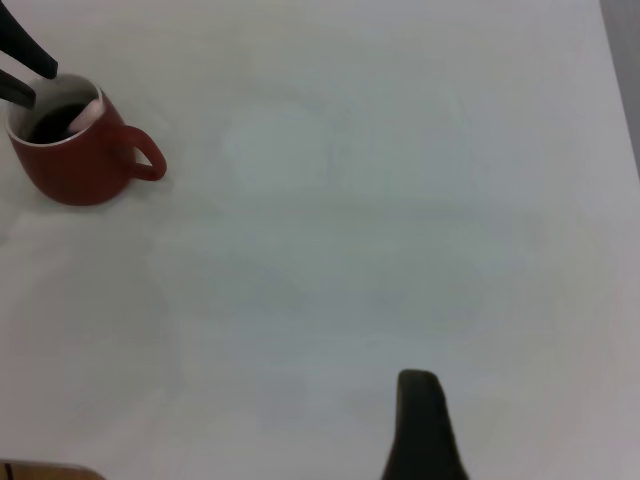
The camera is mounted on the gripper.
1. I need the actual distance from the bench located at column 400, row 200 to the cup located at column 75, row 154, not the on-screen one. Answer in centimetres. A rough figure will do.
I get 29 cm.
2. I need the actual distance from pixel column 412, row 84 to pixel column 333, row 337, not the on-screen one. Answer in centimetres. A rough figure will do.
I get 30 cm.
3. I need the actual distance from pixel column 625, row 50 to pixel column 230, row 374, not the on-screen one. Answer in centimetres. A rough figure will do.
I get 60 cm.
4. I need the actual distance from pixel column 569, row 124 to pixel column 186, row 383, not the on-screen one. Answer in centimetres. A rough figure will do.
I get 45 cm.
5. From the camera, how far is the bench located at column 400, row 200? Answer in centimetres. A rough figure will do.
58 cm from the camera.
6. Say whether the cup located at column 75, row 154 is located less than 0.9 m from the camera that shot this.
Yes.
